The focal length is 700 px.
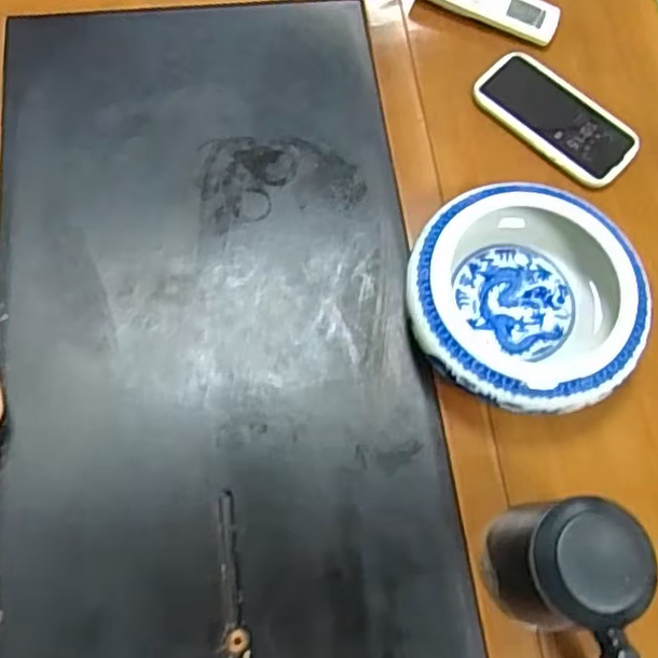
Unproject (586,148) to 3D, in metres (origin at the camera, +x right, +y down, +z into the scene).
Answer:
(0.249, -0.175, 0.662)

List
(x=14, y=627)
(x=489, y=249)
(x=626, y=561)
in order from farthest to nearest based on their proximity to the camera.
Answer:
(x=489, y=249), (x=14, y=627), (x=626, y=561)

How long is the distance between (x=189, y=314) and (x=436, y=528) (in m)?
0.281

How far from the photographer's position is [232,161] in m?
0.673

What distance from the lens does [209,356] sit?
0.614 meters

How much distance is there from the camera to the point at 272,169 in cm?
67.0

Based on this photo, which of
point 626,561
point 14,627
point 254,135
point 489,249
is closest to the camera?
point 626,561

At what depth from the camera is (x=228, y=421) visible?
59.9cm

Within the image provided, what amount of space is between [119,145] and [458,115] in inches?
13.25

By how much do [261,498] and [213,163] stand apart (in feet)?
1.044

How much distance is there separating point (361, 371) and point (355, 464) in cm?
7.9

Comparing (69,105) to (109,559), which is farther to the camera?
(69,105)

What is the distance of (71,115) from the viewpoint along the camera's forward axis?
0.676 meters

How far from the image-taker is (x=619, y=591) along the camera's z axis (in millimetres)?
443

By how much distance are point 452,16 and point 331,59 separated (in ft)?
0.454

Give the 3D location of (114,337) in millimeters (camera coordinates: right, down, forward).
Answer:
(-188, 6, 618)

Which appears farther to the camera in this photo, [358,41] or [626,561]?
[358,41]

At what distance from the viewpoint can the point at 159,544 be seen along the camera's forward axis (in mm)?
564

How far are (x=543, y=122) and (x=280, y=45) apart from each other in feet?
0.913

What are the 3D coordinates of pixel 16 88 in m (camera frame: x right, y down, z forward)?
(-0.303, -0.234, 0.675)

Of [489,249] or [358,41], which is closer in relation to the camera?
[489,249]

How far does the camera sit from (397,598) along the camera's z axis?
551mm

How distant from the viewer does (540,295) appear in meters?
0.611
